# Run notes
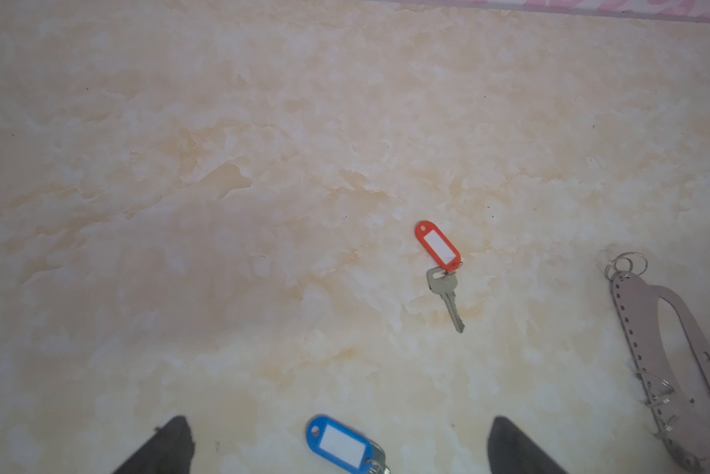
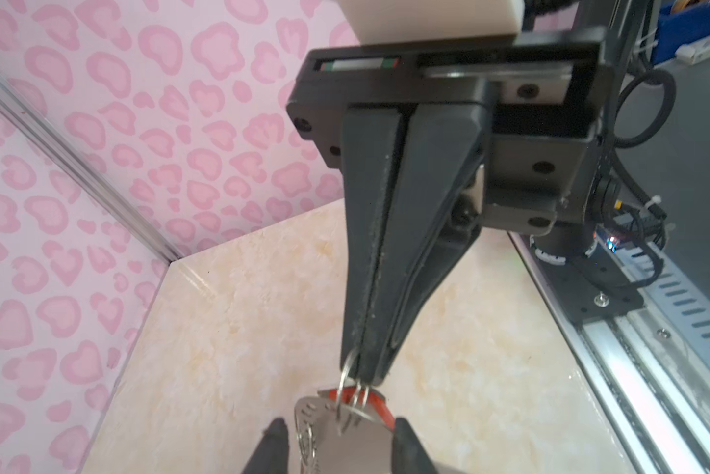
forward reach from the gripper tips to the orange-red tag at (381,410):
1.1 cm
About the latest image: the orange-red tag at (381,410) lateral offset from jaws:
Right 1.6 cm
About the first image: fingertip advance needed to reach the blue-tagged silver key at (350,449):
8.2 cm
